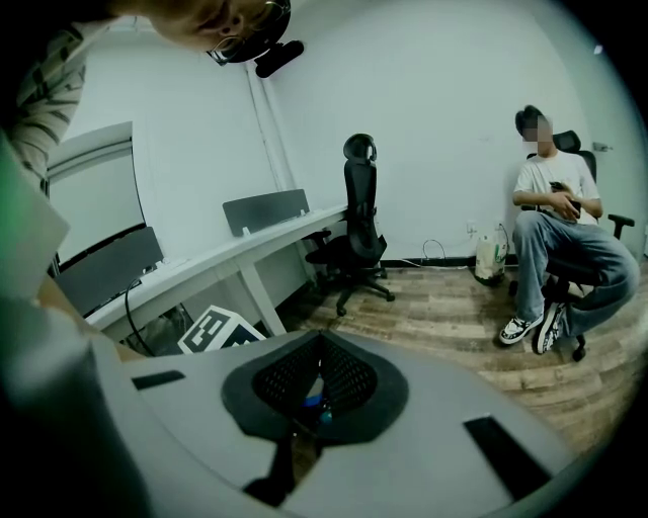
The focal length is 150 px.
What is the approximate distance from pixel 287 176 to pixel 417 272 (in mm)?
1564

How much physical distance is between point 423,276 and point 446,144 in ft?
3.70

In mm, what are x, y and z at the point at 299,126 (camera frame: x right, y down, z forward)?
(-229, -1349, 1291)

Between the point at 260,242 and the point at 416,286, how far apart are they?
1.22m

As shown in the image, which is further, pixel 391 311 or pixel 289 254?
pixel 289 254

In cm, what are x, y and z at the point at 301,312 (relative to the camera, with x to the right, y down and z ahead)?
(-17.7, 47.9, 128.9)

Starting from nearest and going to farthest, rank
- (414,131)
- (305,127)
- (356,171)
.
1. (356,171)
2. (414,131)
3. (305,127)

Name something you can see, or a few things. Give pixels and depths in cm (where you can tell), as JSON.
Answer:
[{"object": "grey divider panel", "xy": [266, 210], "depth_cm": 110.5}, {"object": "white wall", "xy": [434, 121]}]

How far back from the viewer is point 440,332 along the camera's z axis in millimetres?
690

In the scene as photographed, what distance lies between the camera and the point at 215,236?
0.91m

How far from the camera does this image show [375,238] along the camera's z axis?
99.6cm

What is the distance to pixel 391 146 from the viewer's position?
105.5cm

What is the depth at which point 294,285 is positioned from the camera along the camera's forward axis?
149.1 cm

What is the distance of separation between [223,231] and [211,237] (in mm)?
97

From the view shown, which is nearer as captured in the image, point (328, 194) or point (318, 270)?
point (328, 194)

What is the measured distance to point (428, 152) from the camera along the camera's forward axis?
0.93m

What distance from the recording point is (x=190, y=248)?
0.78 m

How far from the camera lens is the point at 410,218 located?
1.24m
